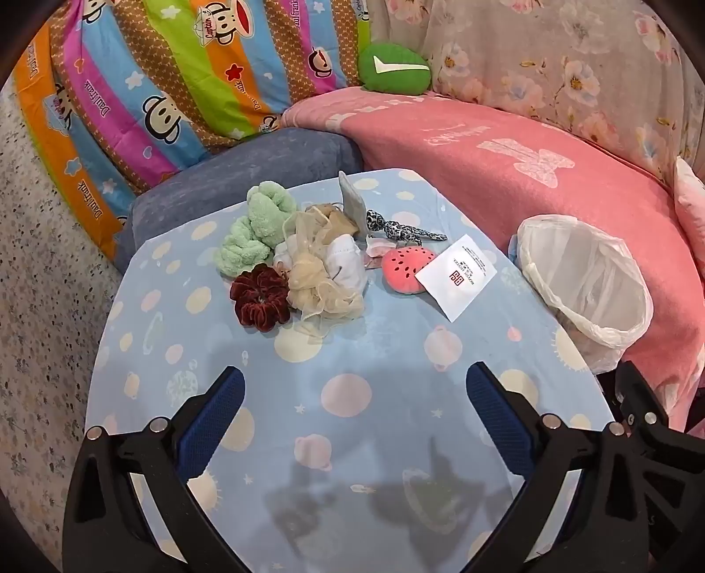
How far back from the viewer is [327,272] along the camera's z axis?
295 millimetres

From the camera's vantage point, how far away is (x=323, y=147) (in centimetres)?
73.9

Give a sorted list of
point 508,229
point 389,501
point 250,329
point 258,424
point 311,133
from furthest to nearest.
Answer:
point 311,133
point 508,229
point 250,329
point 258,424
point 389,501

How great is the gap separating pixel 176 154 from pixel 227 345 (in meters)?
0.812

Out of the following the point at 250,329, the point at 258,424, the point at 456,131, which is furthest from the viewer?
the point at 456,131

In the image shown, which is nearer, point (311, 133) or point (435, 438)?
point (435, 438)

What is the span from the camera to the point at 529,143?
55.7 cm

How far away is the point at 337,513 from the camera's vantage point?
16.6cm

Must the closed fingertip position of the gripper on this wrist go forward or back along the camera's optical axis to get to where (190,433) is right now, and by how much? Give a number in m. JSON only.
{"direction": "back", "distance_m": 0.069}

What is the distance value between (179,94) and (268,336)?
34.24 inches

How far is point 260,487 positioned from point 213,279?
0.294 metres

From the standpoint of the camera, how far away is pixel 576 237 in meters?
0.351

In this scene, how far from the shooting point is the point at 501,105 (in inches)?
32.80

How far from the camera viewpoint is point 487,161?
1.536 feet

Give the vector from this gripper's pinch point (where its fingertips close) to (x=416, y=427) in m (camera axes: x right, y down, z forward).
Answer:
(0.056, 0.091, 0.083)

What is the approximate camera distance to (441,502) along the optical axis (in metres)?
0.163

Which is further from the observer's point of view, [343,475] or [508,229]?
[508,229]

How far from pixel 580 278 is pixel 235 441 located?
0.593m

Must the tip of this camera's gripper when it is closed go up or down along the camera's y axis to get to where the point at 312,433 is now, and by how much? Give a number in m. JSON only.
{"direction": "down", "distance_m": 0.099}

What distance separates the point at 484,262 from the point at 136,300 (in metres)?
0.552

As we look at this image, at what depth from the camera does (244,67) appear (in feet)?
2.184

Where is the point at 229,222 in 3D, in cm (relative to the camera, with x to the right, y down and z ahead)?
(-23.7, -12.1, 47.1)

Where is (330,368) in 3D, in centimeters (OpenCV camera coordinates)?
(-2.3, 8.2, 26.2)

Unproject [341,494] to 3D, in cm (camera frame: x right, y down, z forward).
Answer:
(-1.0, 17.5, 17.8)

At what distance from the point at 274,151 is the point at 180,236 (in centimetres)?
44.0

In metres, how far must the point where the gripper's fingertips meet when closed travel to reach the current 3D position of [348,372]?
0.137

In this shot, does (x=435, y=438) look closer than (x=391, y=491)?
No
